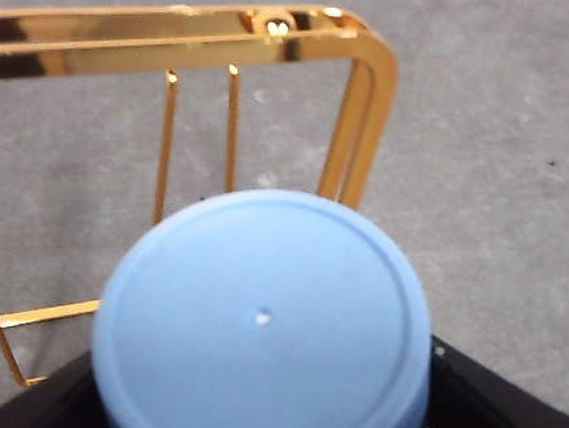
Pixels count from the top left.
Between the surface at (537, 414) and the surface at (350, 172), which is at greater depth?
the surface at (350, 172)
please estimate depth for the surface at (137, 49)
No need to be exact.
11 cm
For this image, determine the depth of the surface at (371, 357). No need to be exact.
9 cm
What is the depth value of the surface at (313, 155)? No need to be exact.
38 cm
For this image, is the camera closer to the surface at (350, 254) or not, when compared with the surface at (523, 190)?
yes
